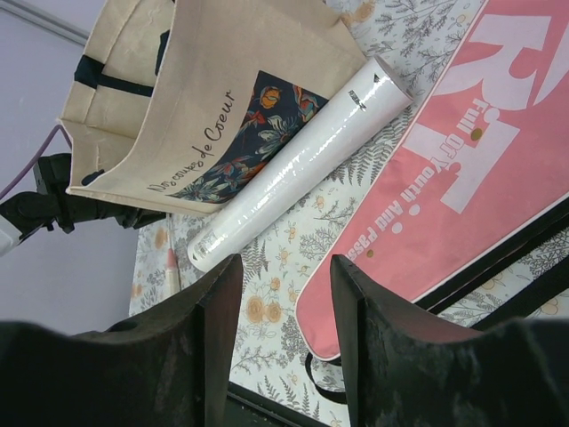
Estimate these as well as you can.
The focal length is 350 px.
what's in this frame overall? A dark two-finger gripper hangs over a floral-patterned surface holding a beige bag with black handles, a long white cylinder and a flat red item with pale lettering.
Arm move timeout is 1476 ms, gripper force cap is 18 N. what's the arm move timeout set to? 1476 ms
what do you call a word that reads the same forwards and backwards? A palindrome
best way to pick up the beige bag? Lift it by a black handle.
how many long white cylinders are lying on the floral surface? There is one.
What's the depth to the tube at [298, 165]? About 42.4 centimeters.
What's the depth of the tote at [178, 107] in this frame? About 31.0 centimeters.
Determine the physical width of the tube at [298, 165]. About 6.2 centimeters.
